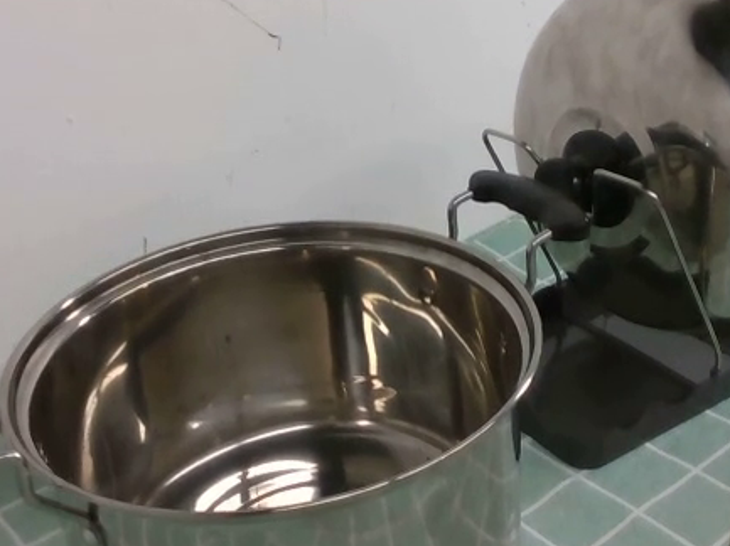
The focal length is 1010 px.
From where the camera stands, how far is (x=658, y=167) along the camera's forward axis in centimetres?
53.2

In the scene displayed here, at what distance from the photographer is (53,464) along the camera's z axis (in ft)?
1.443

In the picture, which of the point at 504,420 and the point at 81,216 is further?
the point at 81,216

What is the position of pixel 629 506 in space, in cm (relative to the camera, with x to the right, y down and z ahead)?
(13.3, 11.7, 50.3)

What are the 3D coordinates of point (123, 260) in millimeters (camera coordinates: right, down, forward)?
(-145, -7, 623)

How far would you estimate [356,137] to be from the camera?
70.7 centimetres

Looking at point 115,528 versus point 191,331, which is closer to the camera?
point 115,528

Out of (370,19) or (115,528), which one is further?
(370,19)

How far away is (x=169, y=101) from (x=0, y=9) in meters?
0.109

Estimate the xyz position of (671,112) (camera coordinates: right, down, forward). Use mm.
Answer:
(158, -83, 525)

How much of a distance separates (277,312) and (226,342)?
0.032 meters

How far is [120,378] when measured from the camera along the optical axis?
0.526 m

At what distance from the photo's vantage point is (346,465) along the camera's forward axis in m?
0.551

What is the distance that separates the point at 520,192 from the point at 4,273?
0.943ft

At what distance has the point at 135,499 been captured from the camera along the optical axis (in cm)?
52.3

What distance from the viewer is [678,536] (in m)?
0.481

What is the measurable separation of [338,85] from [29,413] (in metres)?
0.332

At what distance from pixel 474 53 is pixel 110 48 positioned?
28.6 cm

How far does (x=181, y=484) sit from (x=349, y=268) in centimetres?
14.6

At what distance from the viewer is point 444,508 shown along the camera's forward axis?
38.0 centimetres

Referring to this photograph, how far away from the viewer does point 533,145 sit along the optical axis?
62.1 centimetres
